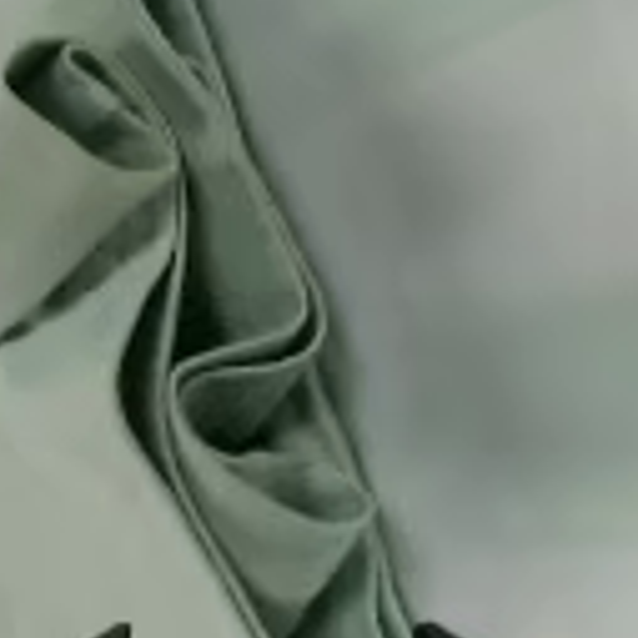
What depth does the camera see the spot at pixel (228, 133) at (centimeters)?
21.1 centimeters
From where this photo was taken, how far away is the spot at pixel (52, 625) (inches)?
11.3 inches
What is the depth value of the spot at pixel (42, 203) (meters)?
0.230 meters
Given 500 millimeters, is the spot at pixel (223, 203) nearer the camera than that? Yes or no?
yes
